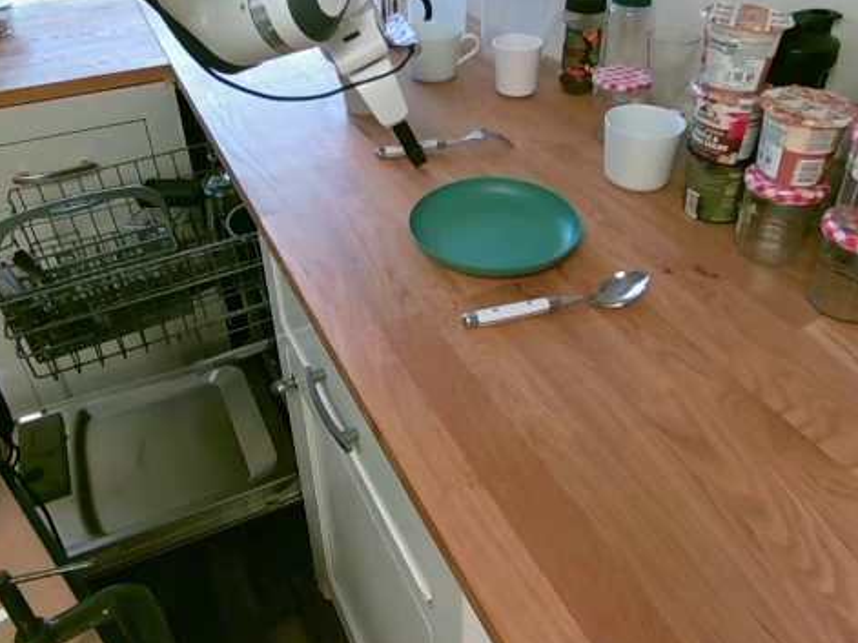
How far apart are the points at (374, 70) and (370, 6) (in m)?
0.084
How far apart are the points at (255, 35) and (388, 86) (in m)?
0.159
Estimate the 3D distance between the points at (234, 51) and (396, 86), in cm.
18.3
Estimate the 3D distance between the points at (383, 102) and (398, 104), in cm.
1.8
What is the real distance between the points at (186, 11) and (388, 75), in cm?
22.4
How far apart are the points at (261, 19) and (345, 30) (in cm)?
12.4
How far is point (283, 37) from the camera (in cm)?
73.7
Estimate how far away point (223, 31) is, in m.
0.748
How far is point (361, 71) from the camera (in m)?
0.818
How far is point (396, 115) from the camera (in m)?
0.841
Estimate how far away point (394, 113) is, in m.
0.839
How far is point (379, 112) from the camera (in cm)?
83.4
